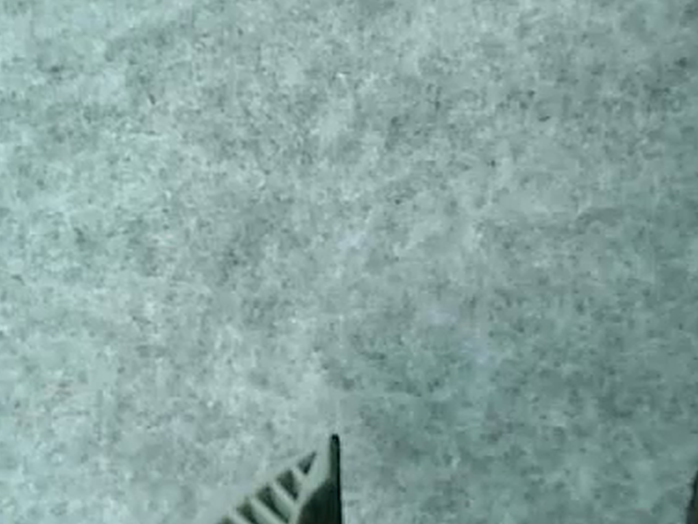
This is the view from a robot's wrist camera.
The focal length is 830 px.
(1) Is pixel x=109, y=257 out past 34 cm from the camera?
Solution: No.
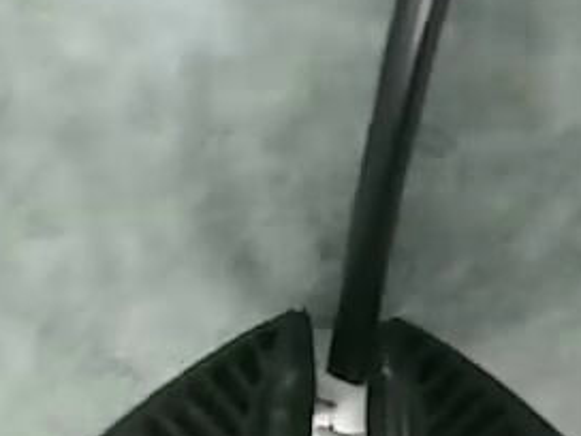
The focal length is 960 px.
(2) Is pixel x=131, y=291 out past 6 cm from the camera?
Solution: Yes.
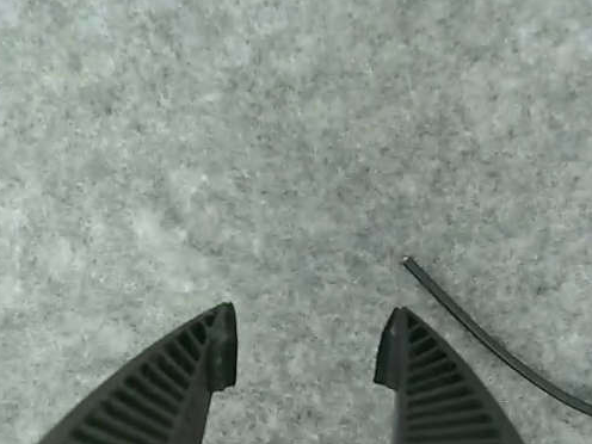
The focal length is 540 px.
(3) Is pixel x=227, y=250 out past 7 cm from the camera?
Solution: Yes.
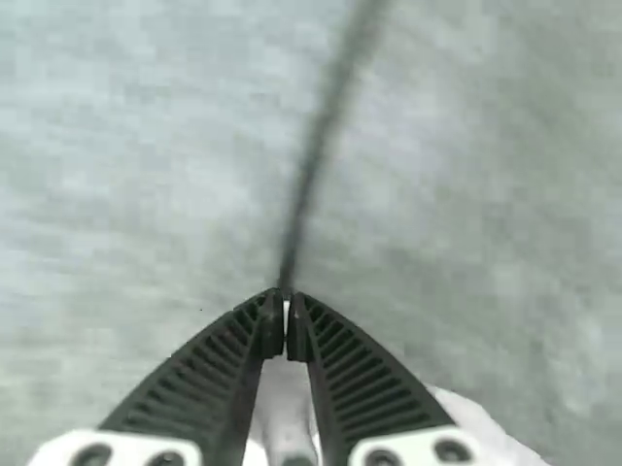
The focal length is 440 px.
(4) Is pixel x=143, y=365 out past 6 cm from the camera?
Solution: Yes.
